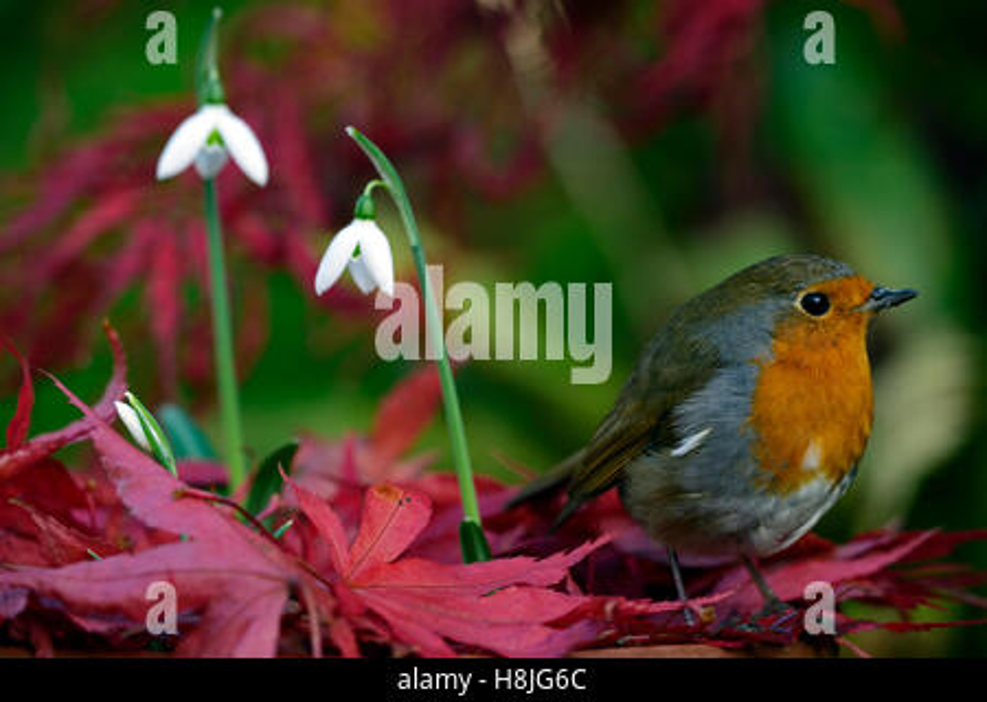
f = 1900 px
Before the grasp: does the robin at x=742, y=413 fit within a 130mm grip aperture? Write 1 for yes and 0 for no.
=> 1
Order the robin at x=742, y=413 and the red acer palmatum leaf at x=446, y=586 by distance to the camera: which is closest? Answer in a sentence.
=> Weighing the robin at x=742, y=413 against the red acer palmatum leaf at x=446, y=586 for camera distance, the nearer is the red acer palmatum leaf.
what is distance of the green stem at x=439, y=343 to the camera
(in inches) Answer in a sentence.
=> The estimated depth of the green stem at x=439, y=343 from the camera is 18.7in.
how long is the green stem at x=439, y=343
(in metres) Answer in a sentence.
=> At full length, the green stem at x=439, y=343 measures close to 0.113m.
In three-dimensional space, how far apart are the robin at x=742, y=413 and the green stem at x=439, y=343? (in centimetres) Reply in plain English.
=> Straight-line distance, the robin at x=742, y=413 to the green stem at x=439, y=343: 10.2cm.
